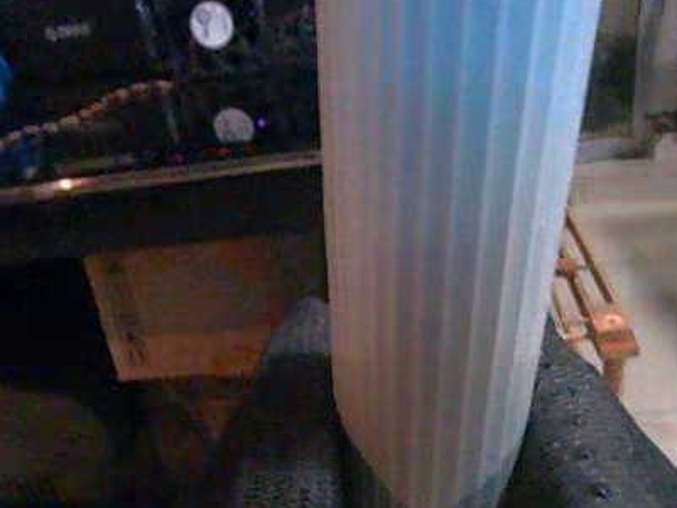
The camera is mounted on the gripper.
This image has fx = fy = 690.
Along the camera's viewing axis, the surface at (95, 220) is twenty-two inches out.
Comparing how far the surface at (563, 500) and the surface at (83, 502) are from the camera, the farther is the surface at (83, 502).
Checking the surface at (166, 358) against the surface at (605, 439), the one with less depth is the surface at (605, 439).
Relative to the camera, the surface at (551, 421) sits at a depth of three inches.
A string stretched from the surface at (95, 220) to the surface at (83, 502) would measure eighteen inches.
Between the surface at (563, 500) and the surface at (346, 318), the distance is one inch.
